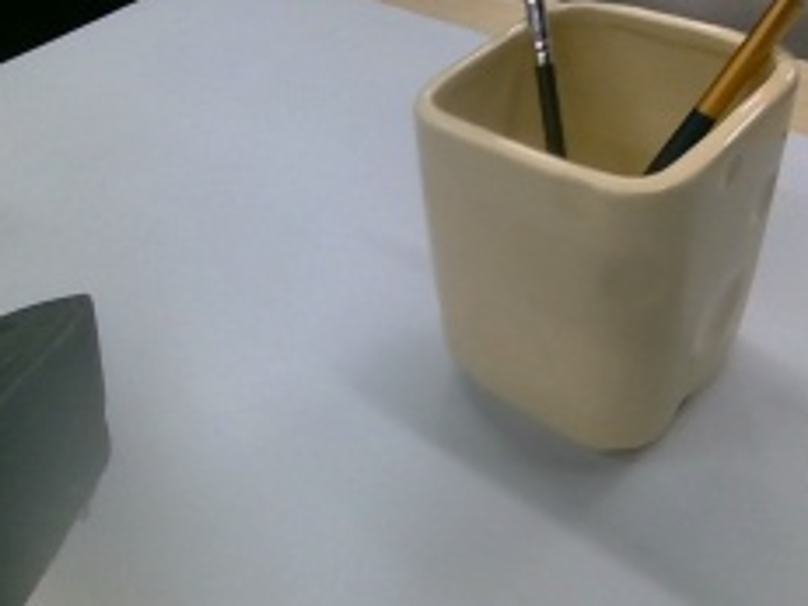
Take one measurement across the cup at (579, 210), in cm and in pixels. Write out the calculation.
True size ~ 12.9 cm
Opposite edges: (531, 414), (628, 9)
Apparent size = sqrt((628 - 531)**2 + (414 - 9)**2) = 416 px
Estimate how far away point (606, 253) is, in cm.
18.2
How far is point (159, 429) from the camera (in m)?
0.28
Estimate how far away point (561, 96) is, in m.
0.26
